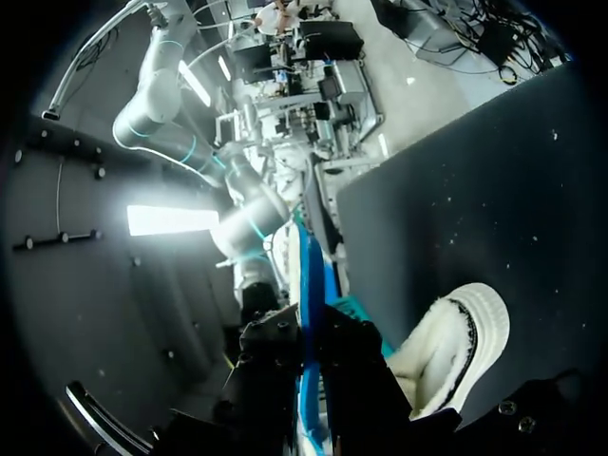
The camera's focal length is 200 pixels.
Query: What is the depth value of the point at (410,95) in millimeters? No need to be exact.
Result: 981
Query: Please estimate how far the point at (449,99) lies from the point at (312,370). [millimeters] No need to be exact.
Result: 1206
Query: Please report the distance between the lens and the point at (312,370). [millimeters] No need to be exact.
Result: 86
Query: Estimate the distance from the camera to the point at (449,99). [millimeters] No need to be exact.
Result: 669
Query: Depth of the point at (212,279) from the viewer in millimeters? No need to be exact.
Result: 3995
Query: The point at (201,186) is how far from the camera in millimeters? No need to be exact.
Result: 4033
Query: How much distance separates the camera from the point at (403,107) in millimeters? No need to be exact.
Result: 1125
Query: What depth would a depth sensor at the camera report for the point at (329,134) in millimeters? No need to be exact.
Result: 2965
